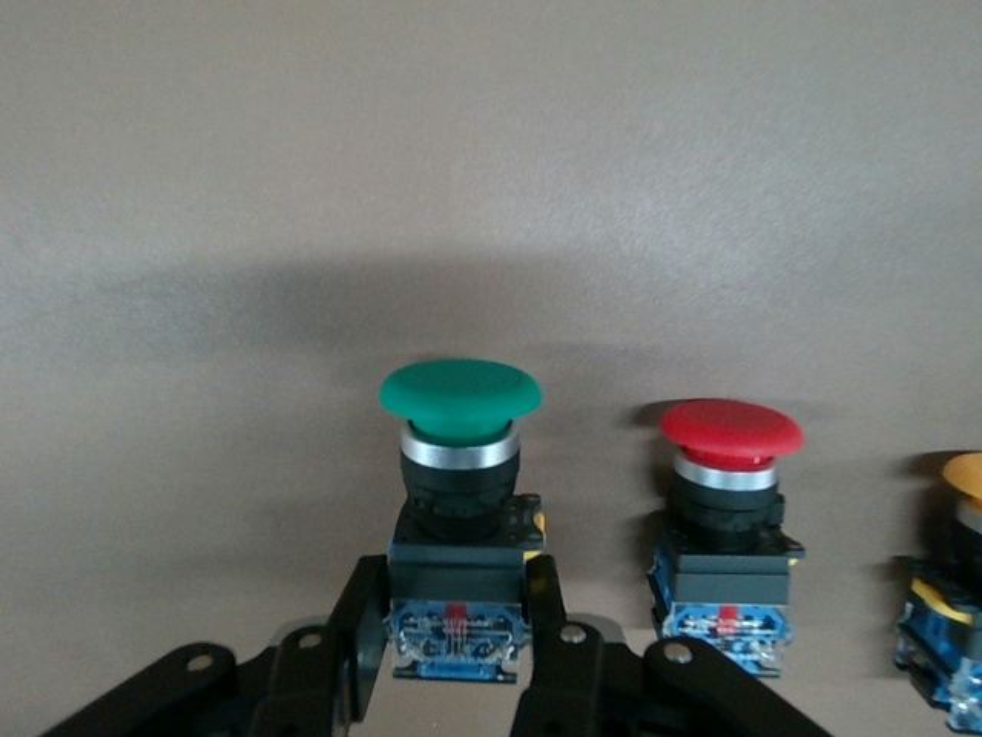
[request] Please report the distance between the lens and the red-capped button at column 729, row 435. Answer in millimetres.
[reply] It's about 160 mm away.
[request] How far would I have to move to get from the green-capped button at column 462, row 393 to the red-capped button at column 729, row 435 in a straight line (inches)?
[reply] I'd say 2.9 in.
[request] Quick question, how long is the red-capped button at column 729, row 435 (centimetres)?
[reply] around 3.7 cm
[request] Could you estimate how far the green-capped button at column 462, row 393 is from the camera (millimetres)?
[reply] Roughly 145 mm from the viewpoint.
